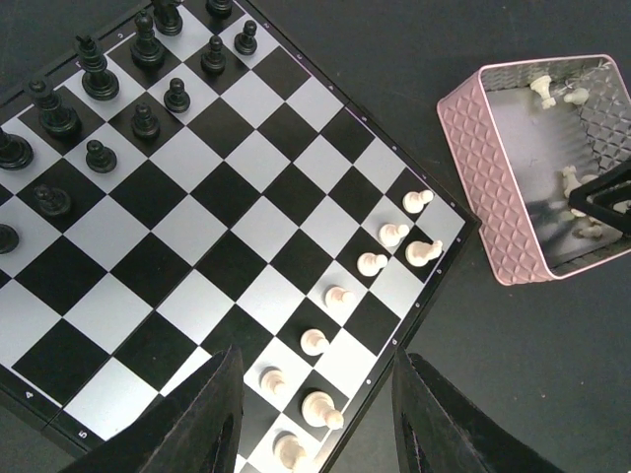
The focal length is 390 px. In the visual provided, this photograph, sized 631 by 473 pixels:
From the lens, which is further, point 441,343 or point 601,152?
point 601,152

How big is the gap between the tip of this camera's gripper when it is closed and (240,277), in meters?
0.148

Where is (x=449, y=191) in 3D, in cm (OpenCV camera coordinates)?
(10.3, -3.7, 30.0)

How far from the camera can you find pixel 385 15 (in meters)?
0.334

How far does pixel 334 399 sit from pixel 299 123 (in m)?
0.184

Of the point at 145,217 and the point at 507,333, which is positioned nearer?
the point at 145,217

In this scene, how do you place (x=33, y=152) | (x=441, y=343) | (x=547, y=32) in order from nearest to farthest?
(x=33, y=152) < (x=441, y=343) < (x=547, y=32)

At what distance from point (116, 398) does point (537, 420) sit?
0.308m

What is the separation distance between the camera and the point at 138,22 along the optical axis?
0.215 metres

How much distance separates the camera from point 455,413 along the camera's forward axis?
62 millimetres

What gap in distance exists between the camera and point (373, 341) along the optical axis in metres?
0.256

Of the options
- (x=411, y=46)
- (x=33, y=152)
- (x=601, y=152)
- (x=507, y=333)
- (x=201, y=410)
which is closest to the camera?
(x=201, y=410)

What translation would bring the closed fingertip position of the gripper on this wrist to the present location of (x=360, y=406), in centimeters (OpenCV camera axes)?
(2.7, 7.3, 14.9)

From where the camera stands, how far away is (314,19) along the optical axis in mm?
309

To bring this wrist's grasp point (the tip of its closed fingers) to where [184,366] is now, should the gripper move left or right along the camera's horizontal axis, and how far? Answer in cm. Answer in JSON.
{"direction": "left", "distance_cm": 7.5}

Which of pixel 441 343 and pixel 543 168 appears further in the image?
pixel 543 168

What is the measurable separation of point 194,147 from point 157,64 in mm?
59

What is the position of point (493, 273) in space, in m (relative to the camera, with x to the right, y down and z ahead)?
(0.146, 0.029, 0.319)

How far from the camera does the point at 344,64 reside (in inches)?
12.20

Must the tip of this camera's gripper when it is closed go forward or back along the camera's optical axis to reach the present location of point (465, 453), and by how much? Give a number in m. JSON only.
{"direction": "back", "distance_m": 0.044}

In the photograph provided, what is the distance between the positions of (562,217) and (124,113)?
0.369m

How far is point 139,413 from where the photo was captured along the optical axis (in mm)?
205

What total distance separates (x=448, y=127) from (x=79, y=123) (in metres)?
0.270

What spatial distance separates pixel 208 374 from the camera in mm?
76

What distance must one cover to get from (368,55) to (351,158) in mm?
105

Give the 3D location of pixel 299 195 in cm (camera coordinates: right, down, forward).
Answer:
(-1.2, -2.9, 25.8)

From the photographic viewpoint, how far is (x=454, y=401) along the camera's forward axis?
6.6 cm
